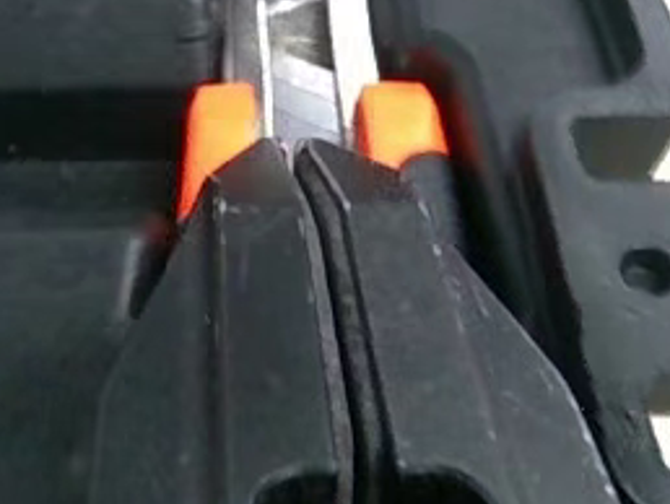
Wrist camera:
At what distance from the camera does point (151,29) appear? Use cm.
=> About 11.8 cm.
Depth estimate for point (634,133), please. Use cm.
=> Maybe 10.6 cm.
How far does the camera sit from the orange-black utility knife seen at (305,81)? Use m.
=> Its depth is about 0.117 m.
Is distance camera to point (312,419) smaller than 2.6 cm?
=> Nope.
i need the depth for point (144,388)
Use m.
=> Maybe 0.068 m.
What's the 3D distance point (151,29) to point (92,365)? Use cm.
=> Approximately 4.4 cm.
